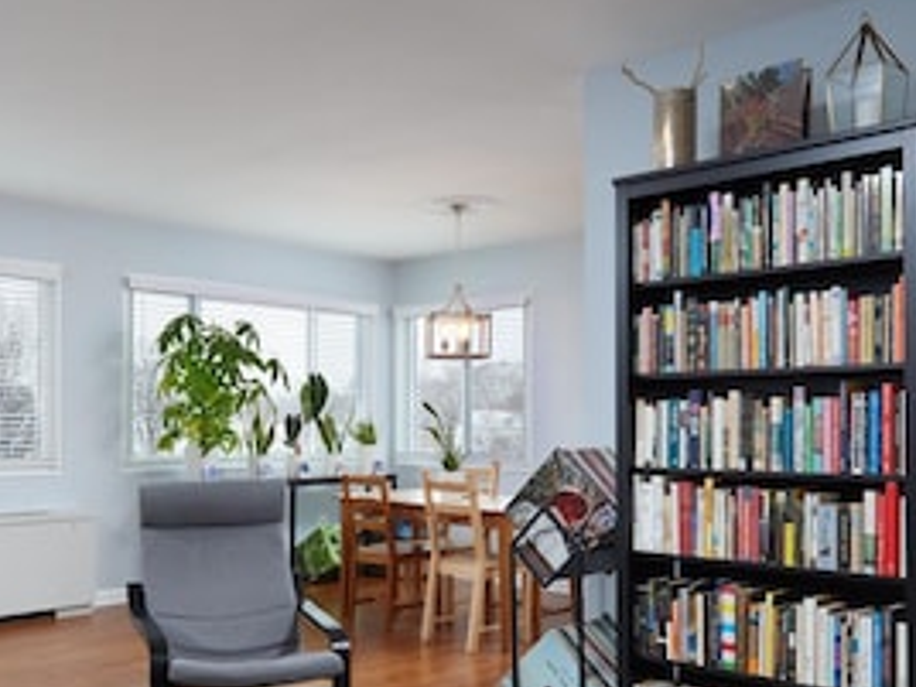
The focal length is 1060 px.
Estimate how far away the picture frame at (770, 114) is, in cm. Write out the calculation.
Edge pixels: (764, 67), (764, 152)
Actual span ≈ 25.0 cm
Span in the image = 152 − 67 = 85 px
Depth = focal length × actual span ÷ span in the image = 1060 × 25.0 ÷ 85 = 311.8 cm
